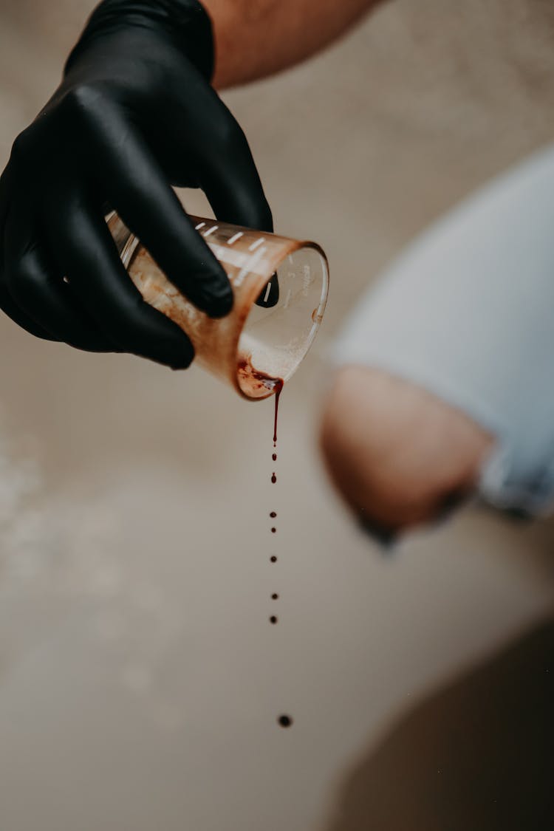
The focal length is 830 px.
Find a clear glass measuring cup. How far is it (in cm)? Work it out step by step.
Location: (248, 323)
Endpoints: (108, 227), (313, 338)
Span in pixels = √((313 − 108)² + (338 − 227)²) = 233 px
True span ≈ 8.8 cm
Depth = focal length × true span ÷ span in pixels = 830 × 8.8 ÷ 233 = 31.3 cm
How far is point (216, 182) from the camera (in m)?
0.333
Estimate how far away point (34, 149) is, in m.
0.314
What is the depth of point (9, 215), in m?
0.333
